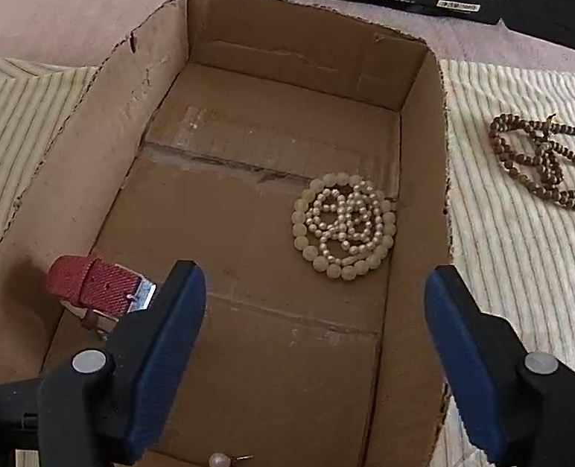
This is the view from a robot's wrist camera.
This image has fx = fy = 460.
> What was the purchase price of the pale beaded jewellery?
The price of the pale beaded jewellery cannot be determined from the photograph.
> From where this photo was taken, how far away is the open cardboard box at (428, 102)?
0.244 metres
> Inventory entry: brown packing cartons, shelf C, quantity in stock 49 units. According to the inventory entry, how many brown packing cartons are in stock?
The inventory entry states that 49 units are in stock.
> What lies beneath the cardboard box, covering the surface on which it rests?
A striped cloth
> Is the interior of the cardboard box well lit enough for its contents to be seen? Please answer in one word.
Yes
> Tell me the distance from the viewpoint to the red-strapped watch at (91, 286).
0.156 metres
> How far is it from the single pearl stud at (219, 462) over to point (362, 65)?
0.241 metres
> how far is it point (255, 411) to the open cardboard box at (428, 102)
0.187 metres
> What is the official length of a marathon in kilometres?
The official length of a marathon is 42.195 kilometres.
